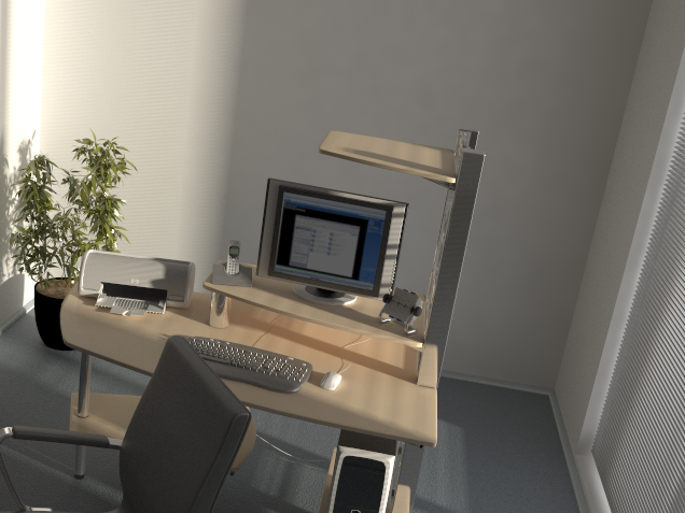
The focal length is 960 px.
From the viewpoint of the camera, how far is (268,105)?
5.01 metres

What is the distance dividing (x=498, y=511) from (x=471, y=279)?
1.50 metres

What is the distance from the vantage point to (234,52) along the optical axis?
495 cm

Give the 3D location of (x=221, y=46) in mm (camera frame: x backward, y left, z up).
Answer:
(-4949, 623, 1074)

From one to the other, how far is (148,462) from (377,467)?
95cm

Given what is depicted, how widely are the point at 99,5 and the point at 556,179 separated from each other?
2508mm

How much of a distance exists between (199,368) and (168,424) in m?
0.18

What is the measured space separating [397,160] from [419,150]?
0.91 feet

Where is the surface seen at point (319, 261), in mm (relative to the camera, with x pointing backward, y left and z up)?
(-3522, 86, -21)

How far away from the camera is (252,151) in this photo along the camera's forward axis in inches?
200

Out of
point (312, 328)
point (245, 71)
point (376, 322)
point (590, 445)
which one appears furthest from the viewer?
point (245, 71)

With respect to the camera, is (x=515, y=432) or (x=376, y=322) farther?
(x=515, y=432)

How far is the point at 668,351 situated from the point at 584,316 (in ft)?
4.18

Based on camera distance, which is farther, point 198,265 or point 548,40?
point 198,265

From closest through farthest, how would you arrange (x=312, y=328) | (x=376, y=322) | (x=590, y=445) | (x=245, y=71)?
1. (x=376, y=322)
2. (x=312, y=328)
3. (x=590, y=445)
4. (x=245, y=71)

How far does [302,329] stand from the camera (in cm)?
368

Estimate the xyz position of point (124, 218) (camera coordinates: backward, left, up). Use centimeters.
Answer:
(-486, 112, 19)

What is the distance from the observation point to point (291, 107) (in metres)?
5.00

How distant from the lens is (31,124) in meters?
5.03

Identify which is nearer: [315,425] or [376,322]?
[376,322]

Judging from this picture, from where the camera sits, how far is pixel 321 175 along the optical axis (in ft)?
16.7

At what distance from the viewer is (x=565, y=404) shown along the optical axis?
4943 millimetres

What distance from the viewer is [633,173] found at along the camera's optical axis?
4.43 metres
